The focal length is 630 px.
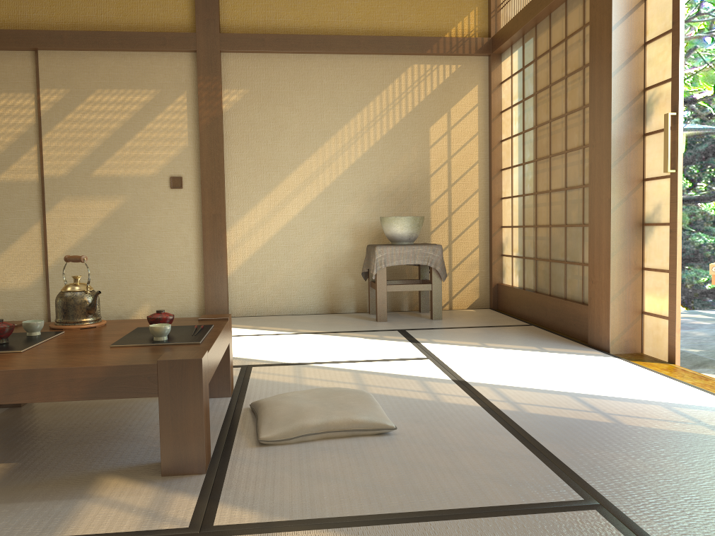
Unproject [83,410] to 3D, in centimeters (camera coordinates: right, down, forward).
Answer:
(-112, 59, 258)

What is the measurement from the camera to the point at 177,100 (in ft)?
17.2

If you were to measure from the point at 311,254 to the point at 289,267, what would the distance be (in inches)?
8.6

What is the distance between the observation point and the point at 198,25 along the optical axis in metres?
5.15

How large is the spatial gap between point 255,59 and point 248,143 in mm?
701

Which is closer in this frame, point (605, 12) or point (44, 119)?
point (605, 12)

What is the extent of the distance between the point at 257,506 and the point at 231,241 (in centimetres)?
389

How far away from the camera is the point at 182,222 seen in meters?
5.31

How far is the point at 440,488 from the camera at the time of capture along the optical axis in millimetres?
1739

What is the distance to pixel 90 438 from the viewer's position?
2229 mm

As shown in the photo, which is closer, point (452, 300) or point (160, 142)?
point (160, 142)

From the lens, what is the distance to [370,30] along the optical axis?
5.38 meters

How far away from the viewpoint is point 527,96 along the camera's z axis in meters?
4.90

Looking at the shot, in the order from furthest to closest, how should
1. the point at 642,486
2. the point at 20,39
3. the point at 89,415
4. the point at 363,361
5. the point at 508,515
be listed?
the point at 20,39
the point at 363,361
the point at 89,415
the point at 642,486
the point at 508,515

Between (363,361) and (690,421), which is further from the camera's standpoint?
(363,361)

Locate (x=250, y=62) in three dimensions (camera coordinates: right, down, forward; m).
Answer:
(-0.91, -1.73, 5.29)

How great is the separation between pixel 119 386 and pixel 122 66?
13.4 ft

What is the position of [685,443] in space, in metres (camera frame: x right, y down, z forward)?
(1.08, 0.58, 2.06)

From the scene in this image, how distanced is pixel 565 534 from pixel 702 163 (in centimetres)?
867

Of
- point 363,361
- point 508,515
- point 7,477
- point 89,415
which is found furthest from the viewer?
point 363,361

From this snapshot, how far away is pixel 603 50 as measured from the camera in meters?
3.53

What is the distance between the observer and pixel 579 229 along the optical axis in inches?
161

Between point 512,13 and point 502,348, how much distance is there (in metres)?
2.98
